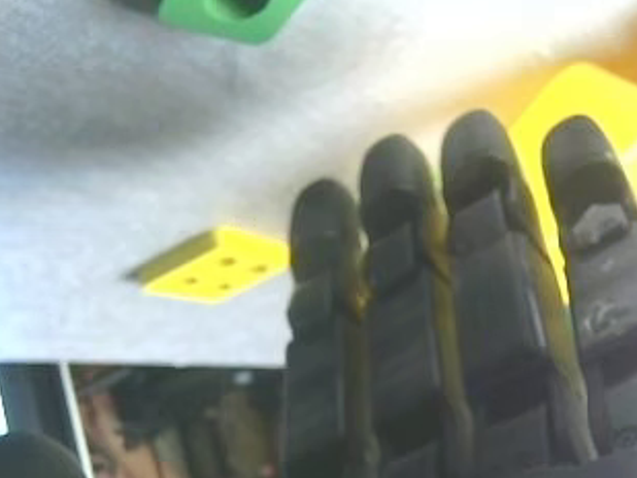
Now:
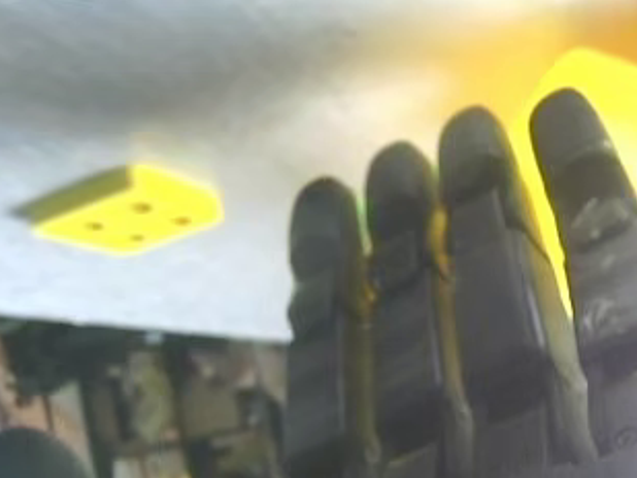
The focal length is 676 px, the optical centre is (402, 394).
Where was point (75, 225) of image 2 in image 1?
[175, 281]
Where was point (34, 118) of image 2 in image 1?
[140, 200]
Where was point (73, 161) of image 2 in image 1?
[171, 230]
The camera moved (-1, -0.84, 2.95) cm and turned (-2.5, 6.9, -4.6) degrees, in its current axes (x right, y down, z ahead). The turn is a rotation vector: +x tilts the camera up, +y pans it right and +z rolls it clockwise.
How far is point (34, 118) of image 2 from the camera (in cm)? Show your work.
Same point in image 1: (140, 200)
Lens distortion: small
With the camera's turn undone = (140, 200) rotated by (2.5, -6.9, 4.6) degrees = (56, 130)
Parallax in x = 56 - 34 = 22 px
Pixels from centre = 56 - 402 = -346 px
Depth = (focal length * move right - pixels from centre * move ahead) / parallax = (676 * (-1) - (-346) * 2.95) / 22 = (-676 - (-1020.7)) / 22 = 344.7 / 22 = 15.7 cm
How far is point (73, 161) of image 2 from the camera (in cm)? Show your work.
Same point in image 1: (171, 230)
Lens distortion: small
With the camera's turn undone = (171, 230) rotated by (2.5, -6.9, 4.6) degrees = (88, 167)
Parallax in x = 88 - 73 = 15 px
Pixels from centre = 88 - 402 = -314 px
Depth = (focal length * move right - pixels from centre * move ahead) / parallax = (676 * (-1) - (-314) * 2.95) / 15 = (-676 - (-926.3)) / 15 = 250.3 / 15 = 16.7 cm
